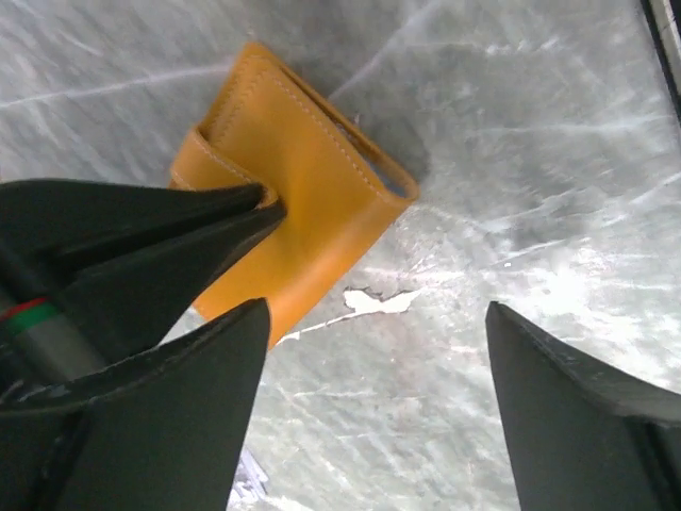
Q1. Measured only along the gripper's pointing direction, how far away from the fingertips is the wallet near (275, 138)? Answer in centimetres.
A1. 5.2 cm

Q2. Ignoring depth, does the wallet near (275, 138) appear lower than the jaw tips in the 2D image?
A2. no

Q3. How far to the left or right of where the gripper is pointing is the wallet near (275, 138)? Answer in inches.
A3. left by 1.4 in

